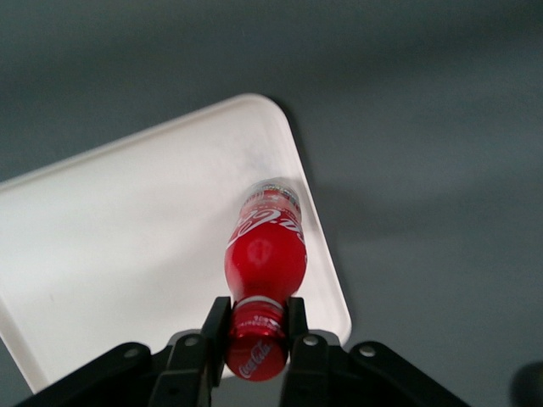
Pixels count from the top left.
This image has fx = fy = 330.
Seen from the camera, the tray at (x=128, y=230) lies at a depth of 33 centimeters.
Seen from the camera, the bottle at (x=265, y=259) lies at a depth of 18 centimeters.
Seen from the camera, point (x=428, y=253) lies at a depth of 32 centimeters.
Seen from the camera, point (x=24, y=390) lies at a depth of 39 centimeters.
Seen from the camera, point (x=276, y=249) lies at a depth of 19 centimeters.
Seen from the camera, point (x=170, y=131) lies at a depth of 30 centimeters.
